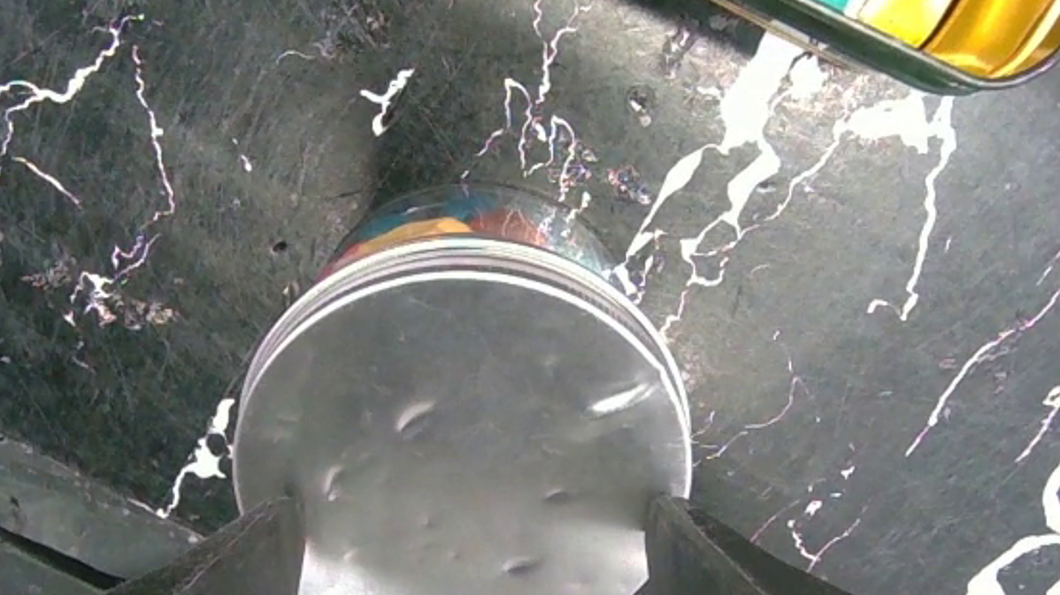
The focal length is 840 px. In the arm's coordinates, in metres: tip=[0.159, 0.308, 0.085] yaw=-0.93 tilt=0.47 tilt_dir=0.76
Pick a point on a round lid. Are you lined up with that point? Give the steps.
Round lid: pixel (463, 405)
Where the gripper would land: (475, 506)
Offset right in the picture: about -0.001 m
Offset up in the picture: about 0.020 m
Picture right, in the arm's axes = (cos(yaw), sin(yaw)) = (cos(-0.93), sin(-0.93)) = (0.598, -0.802)
Picture up, in the arm's axes = (-sin(yaw), cos(yaw)) = (0.802, 0.598)
Move = offset right * picture right + offset up * picture up = -0.001 * (0.598, -0.802) + 0.020 * (0.802, 0.598) = (0.015, 0.013) m
Target = tip + move = (0.159, 0.308) + (0.015, 0.013) = (0.174, 0.321) m
Length of the move = sqrt(0.015^2 + 0.013^2) = 0.01985 m
Lined up (within 0.02 m)? 0.01985 < 0.02, so yes
